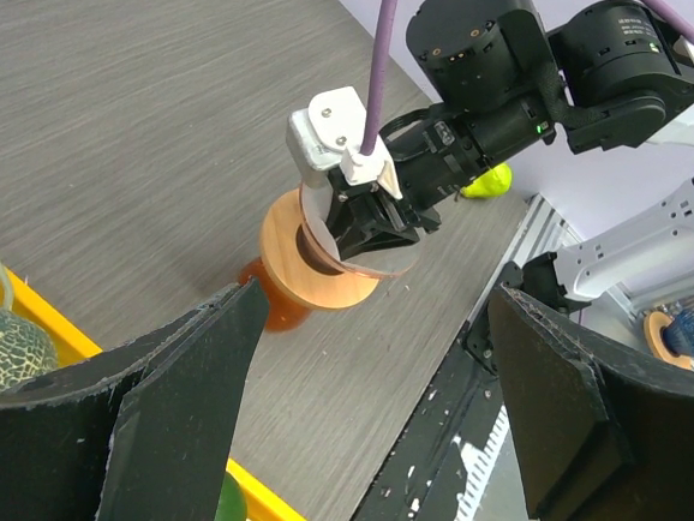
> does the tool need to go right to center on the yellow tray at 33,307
no
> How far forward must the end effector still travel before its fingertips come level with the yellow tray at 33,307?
11 cm
